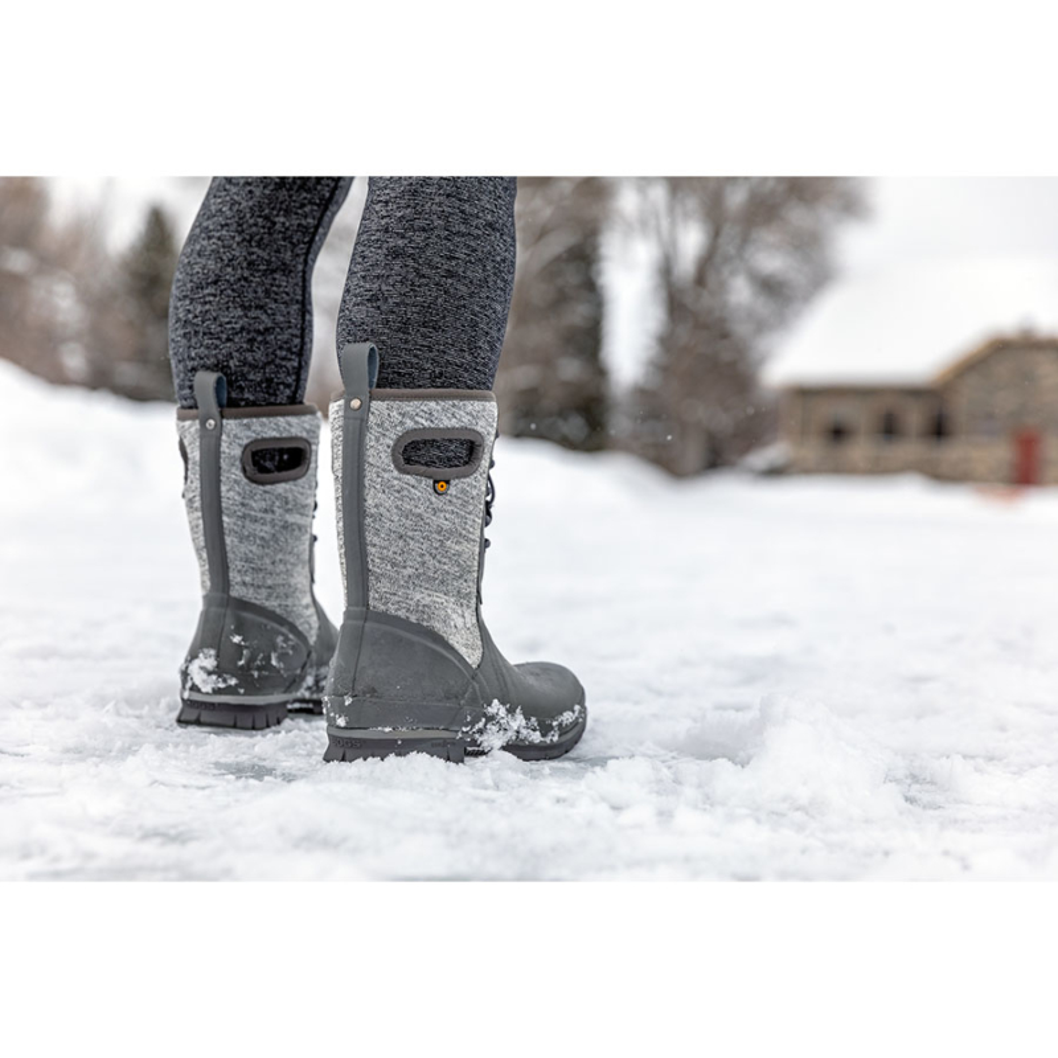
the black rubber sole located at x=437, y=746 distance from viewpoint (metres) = 1.27
